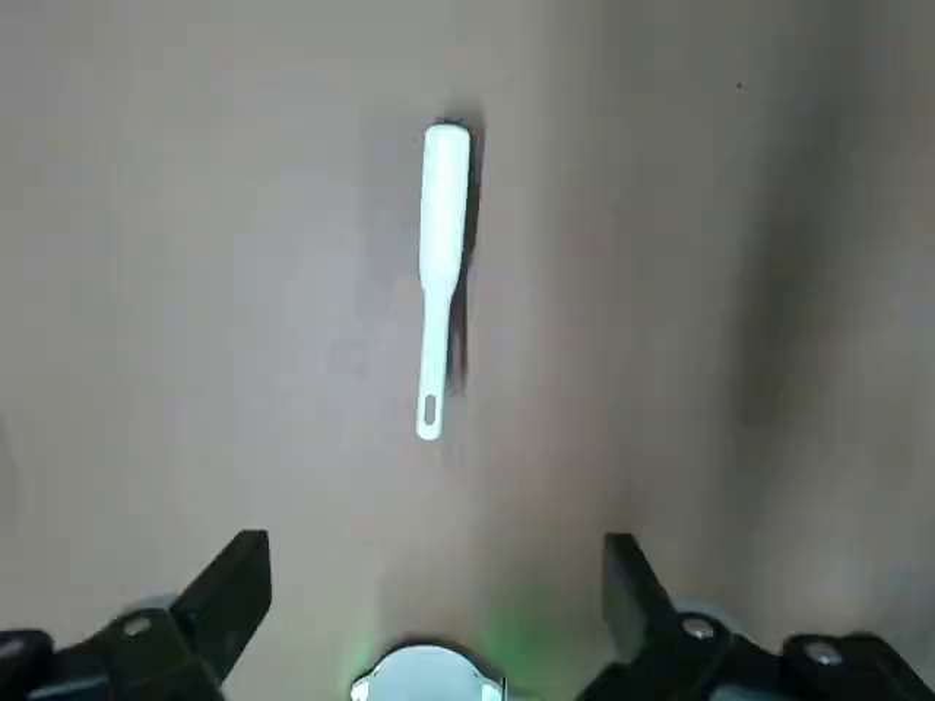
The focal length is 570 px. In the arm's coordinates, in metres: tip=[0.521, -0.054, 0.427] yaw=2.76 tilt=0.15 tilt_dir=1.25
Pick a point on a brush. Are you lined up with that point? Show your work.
Brush: at (437, 278)
Spot straight below the gripper: (465, 293)
Offset right in the image: about -0.024 m
Offset up in the image: about 0.022 m
Image right, in the arm's axes = (cos(yaw), sin(yaw)) = (cos(2.76), sin(2.76)) = (-0.928, 0.372)
Image up, in the arm's axes = (-sin(yaw), cos(yaw)) = (-0.372, -0.928)
Move = offset right * image right + offset up * image up = -0.024 * (-0.928, 0.372) + 0.022 * (-0.372, -0.928) = (0.014, -0.029) m
New position = tip + move = (0.521, -0.054) + (0.014, -0.029) = (0.535, -0.083) m
Length of the move = sqrt(0.014^2 + (-0.029)^2) = 0.032 m
Lined up (within 0.02 m)? 0.032 >= 0.02, so no
